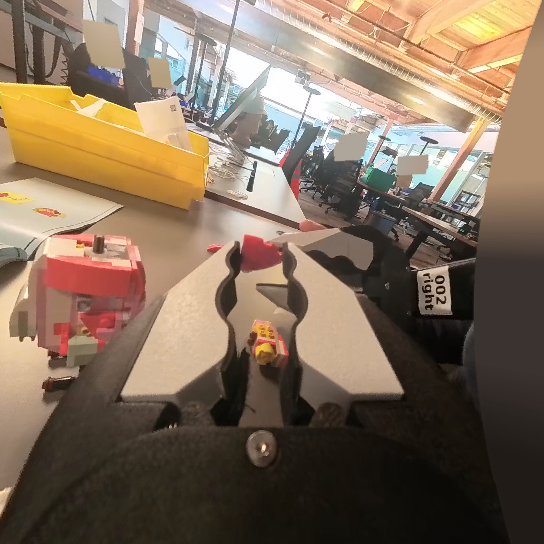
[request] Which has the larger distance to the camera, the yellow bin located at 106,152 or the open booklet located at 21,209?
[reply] The yellow bin
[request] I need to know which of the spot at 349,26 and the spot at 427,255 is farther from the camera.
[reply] The spot at 349,26
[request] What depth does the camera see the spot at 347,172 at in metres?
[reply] 4.67 m
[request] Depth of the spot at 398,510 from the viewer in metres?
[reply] 0.04 m
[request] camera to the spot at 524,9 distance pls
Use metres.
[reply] 3.65 m
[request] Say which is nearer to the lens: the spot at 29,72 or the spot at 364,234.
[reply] The spot at 364,234
